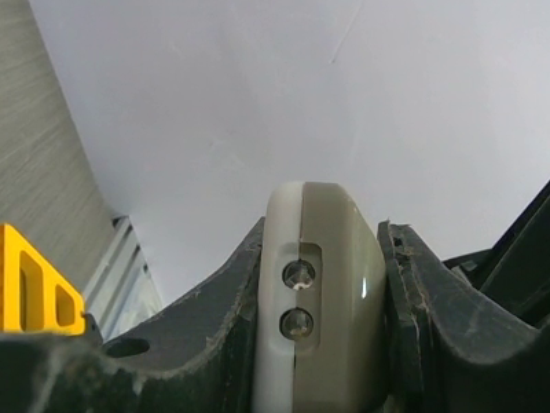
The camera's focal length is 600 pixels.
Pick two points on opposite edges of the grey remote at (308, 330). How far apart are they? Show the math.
Physical span ≈ 2.0 cm
Edges: (258, 327), (383, 335)
Span in pixels = sqrt((383 - 258)^2 + (335 - 327)^2) = 125 px
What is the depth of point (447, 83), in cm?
76.3
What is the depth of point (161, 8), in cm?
68.5
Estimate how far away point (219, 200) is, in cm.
76.9
